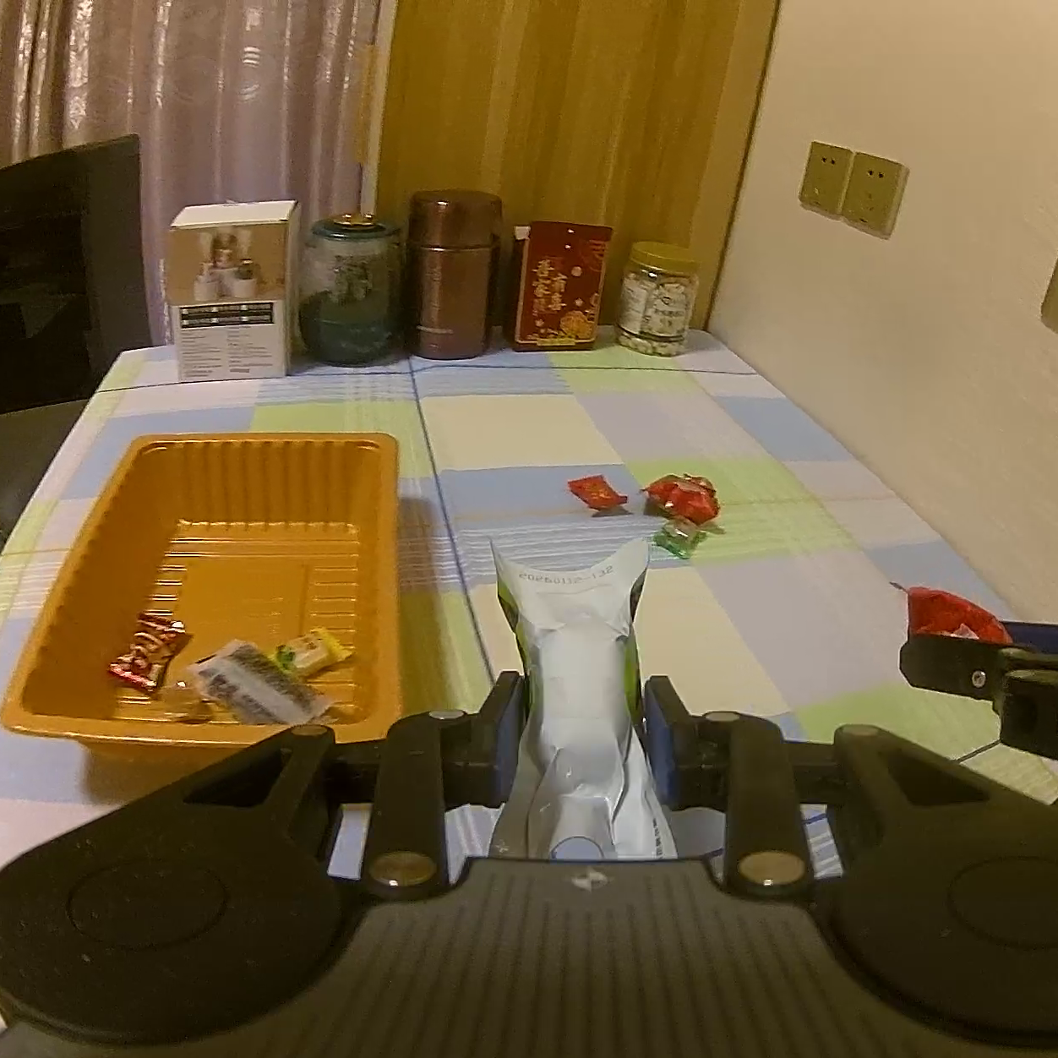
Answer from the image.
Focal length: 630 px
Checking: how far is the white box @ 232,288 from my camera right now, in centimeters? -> Roughly 55.4 centimeters.
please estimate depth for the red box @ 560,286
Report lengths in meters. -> Roughly 0.729 meters.
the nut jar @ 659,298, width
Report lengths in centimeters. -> Roughly 9.8 centimeters.
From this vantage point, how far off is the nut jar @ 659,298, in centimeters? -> Roughly 77.9 centimeters.
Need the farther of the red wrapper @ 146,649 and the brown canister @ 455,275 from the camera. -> The brown canister.
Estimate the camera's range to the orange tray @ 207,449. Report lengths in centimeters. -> Roughly 40.6 centimeters.
